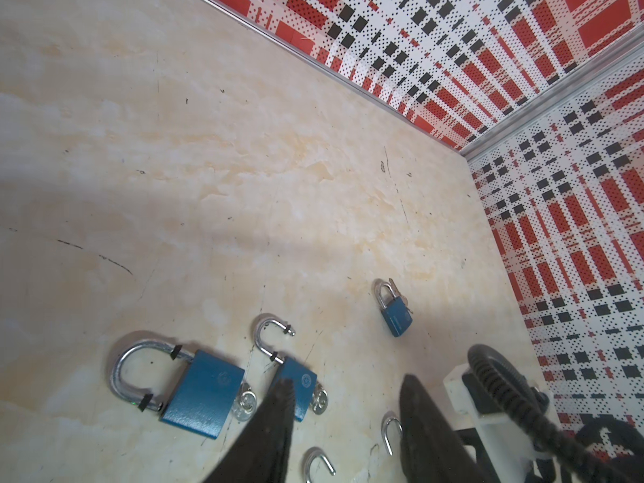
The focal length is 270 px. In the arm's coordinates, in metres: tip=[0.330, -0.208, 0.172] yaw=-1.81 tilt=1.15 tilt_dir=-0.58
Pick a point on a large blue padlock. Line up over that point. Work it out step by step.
Large blue padlock: at (204, 389)
Where the gripper would land: (222, 412)
Offset right in the picture ≈ -0.015 m
Offset up in the picture ≈ 0.013 m
Picture right, in the arm's axes = (cos(yaw), sin(yaw)) = (cos(-1.81), sin(-1.81)) = (-0.237, -0.972)
Picture up, in the arm's axes = (-sin(yaw), cos(yaw)) = (0.972, -0.237)
Move = offset right × picture right + offset up × picture up = -0.015 × (-0.237, -0.972) + 0.013 × (0.972, -0.237) = (0.016, 0.011) m
New position = tip + move = (0.330, -0.208) + (0.016, 0.011) = (0.346, -0.197) m
Length of the move = √(0.016² + 0.011²) = 0.019 m
Already lined up (within 0.02 m)? 0.019 < 0.02, so yes
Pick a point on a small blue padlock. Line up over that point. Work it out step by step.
Small blue padlock: at (396, 317)
Where the gripper would land: (222, 412)
Offset right in the picture ≈ 0.188 m
Offset up in the picture ≈ 0.097 m
Picture right, in the arm's axes = (cos(yaw), sin(yaw)) = (cos(-1.81), sin(-1.81)) = (-0.237, -0.972)
Picture up, in the arm's axes = (-sin(yaw), cos(yaw)) = (0.972, -0.237)
Move = offset right × picture right + offset up × picture up = 0.188 × (-0.237, -0.972) + 0.097 × (0.972, -0.237) = (0.050, -0.206) m
New position = tip + move = (0.330, -0.208) + (0.050, -0.206) = (0.380, -0.414) m
Length of the move = √(0.050² + (-0.206)²) = 0.212 m
Already lined up (within 0.02 m)? 0.212 ≥ 0.02, so no
